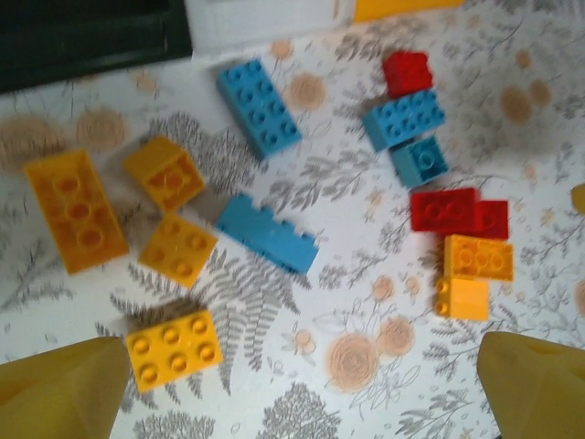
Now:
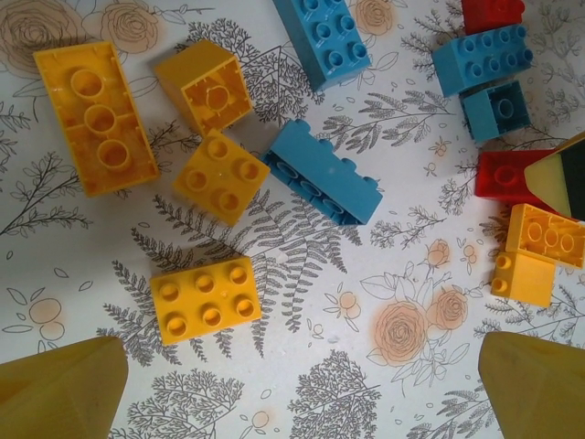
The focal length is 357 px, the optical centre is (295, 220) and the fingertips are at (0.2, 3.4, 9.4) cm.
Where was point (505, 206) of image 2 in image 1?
[439, 240]
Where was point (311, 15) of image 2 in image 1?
[248, 105]
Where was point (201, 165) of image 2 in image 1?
[160, 243]
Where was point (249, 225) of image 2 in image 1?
[210, 282]
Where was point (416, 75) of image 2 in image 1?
[348, 138]
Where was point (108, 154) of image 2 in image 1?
[85, 238]
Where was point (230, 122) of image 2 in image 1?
[188, 197]
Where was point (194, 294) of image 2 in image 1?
[163, 346]
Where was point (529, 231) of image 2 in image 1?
[461, 257]
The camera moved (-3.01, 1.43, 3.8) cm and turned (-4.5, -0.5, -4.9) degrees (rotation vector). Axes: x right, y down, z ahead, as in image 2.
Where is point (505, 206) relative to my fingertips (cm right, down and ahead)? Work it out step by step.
Match in image 1: (439, 240)
Lens distortion: small
Corrected for the turn = (439, 240) rotated by (4.5, 0.5, 4.9) degrees = (441, 224)
Shift in x = 441 - 505 = -64 px
Pixels from centre = 441 - 295 = 146 px
Depth = (focal length × move right - pixels from centre × move ahead) / shift = (357 × (-3.01) - 146 × 3.8) / (-64) = (-1074.57 - 554.8) / (-64) = -1629.37 / (-64) = 25.5 cm
Right of the camera = (x - centre x) × depth / focal length = (505 - 295) × 25.5 / 357 = 15.0 cm
Down from the camera = (y - centre y) × depth / focal length = (206 - 220) × 25.5 / 357 = -1.0 cm
Offset = (right, down, depth) - fingertips = (15.0, -1.0, 25.5) - (0.2, 3.4, 9.4) = (14.8, -4.4, 16.1) cm
If I closed now, would that point be between the fingertips? no
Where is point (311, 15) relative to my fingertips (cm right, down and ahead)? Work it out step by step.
Match in image 1: (248, 105)
Lens distortion: small
Corrected for the turn = (248, 105) rotated by (4.5, 0.5, 4.9) degrees = (261, 70)
Shift in y = 70 - 15 = 55 px
Pixels from centre = 70 - 220 = -150 px
Depth = (focal length × move down - pixels from centre × move ahead) / shift = (357 × 1.43 - (-150) × 3.8) / 55 = (510.51 - (-570)) / 55 = 1080.51 / 55 = 19.6 cm
Right of the camera = (x - centre x) × depth / focal length = (311 - 295) × 19.6 / 357 = 0.9 cm
Down from the camera = (y - centre y) × depth / focal length = (15 - 220) × 19.6 / 357 = -11.3 cm
Offset = (right, down, depth) - fingertips = (0.9, -11.3, 19.6) - (0.2, 3.4, 9.4) = (0.7, -14.7, 10.2) cm
If I closed now, would that point be between the fingertips? no
